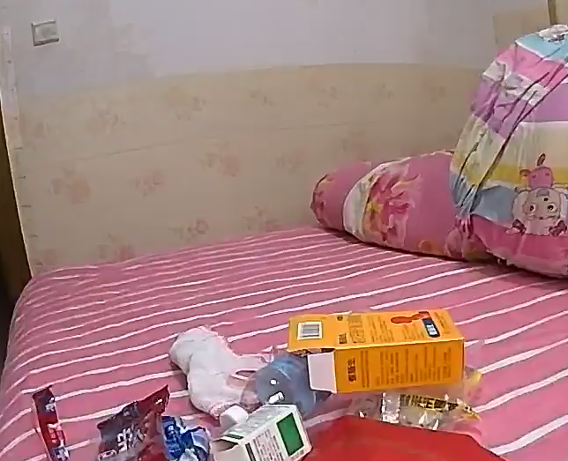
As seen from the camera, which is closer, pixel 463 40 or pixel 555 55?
pixel 555 55

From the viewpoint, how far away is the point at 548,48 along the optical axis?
0.813 meters

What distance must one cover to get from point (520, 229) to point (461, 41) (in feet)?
5.743

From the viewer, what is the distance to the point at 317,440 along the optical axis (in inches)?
16.61

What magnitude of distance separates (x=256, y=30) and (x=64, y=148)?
2.598 ft

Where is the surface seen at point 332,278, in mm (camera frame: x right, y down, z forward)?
(89, 89, 1011)

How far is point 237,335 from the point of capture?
0.744 m

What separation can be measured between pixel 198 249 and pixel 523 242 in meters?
0.895

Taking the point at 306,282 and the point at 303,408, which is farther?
the point at 306,282

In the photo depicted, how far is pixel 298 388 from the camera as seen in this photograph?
1.555 ft

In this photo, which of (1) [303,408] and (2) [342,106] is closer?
(1) [303,408]

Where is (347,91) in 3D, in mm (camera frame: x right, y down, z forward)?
(245, -552, 2081)

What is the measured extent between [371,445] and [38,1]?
1.793 m

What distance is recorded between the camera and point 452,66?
2268mm

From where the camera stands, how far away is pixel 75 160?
1.708 metres

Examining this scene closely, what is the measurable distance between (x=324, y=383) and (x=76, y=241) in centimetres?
148.4

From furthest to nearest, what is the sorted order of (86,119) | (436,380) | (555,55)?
1. (86,119)
2. (555,55)
3. (436,380)

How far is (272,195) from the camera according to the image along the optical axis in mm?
1994

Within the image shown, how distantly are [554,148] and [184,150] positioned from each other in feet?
4.405

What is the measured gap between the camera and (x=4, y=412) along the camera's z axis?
60.7 centimetres

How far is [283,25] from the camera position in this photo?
1.953 m

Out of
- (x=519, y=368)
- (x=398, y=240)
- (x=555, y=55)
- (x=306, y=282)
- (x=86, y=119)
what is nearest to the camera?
(x=519, y=368)

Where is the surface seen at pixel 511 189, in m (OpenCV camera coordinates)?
(0.356, -0.076, 0.809)
